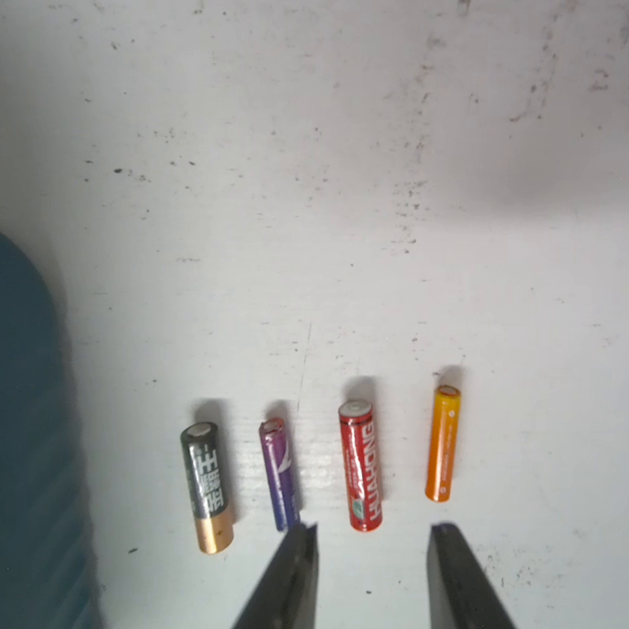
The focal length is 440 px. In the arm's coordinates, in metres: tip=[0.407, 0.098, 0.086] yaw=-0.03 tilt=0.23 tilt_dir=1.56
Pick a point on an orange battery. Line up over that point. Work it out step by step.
Orange battery: at (446, 413)
Spot straight below the gripper: (366, 386)
Offset right in the image ≈ 0.030 m
Offset up in the image ≈ -0.006 m
Image right, in the arm's axes = (cos(yaw), sin(yaw)) = (cos(-0.03), sin(-0.03)) = (1.000, -0.030)
Image up, in the arm's axes = (-sin(yaw), cos(yaw)) = (0.030, 1.000)
Move = offset right * image right + offset up * image up = 0.030 * (1.000, -0.030) + (-0.006) * (0.030, 1.000) = (0.030, -0.007) m
New position = tip + move = (0.407, 0.098) + (0.030, -0.007) = (0.437, 0.091) m
Length of the move = sqrt(0.030^2 + (-0.007)^2) = 0.031 m
Lined up to begin with (within 0.02 m)? 0.031 >= 0.02, so no
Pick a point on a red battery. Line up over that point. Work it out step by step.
Red battery: at (358, 440)
Spot straight below the gripper: (366, 386)
Offset right in the image ≈ -0.003 m
Offset up in the image ≈ -0.015 m
Image right, in the arm's axes = (cos(yaw), sin(yaw)) = (cos(-0.03), sin(-0.03)) = (1.000, -0.030)
Image up, in the arm's axes = (-sin(yaw), cos(yaw)) = (0.030, 1.000)
Move = offset right * image right + offset up * image up = -0.003 * (1.000, -0.030) + (-0.015) * (0.030, 1.000) = (-0.003, -0.015) m
New position = tip + move = (0.407, 0.098) + (-0.003, -0.015) = (0.404, 0.083) m
Length of the move = sqrt((-0.003)^2 + (-0.015)^2) = 0.015 m
Lined up to begin with (within 0.02 m)? 0.015 < 0.02, so yes
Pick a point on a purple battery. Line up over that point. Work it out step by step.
Purple battery: at (276, 449)
Spot straight below the gripper: (366, 386)
Offset right in the image ≈ -0.034 m
Offset up in the image ≈ -0.021 m
Image right, in the arm's axes = (cos(yaw), sin(yaw)) = (cos(-0.03), sin(-0.03)) = (1.000, -0.030)
Image up, in the arm's axes = (-sin(yaw), cos(yaw)) = (0.030, 1.000)
Move = offset right * image right + offset up * image up = -0.034 * (1.000, -0.030) + (-0.021) * (0.030, 1.000) = (-0.035, -0.020) m
New position = tip + move = (0.407, 0.098) + (-0.035, -0.020) = (0.372, 0.078) m
Length of the move = sqrt((-0.035)^2 + (-0.020)^2) = 0.040 m
Lined up to begin with (within 0.02 m)? 0.040 >= 0.02, so no
